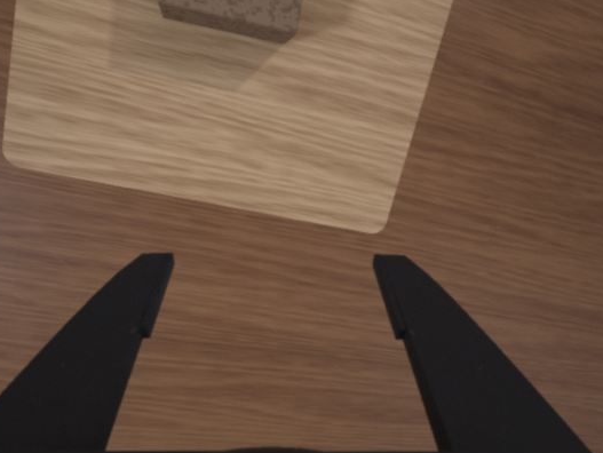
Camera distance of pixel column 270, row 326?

About 302mm from the camera.

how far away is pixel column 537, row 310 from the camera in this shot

368mm from the camera.

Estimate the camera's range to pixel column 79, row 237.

248mm.

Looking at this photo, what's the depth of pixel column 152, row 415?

Approximately 297mm.

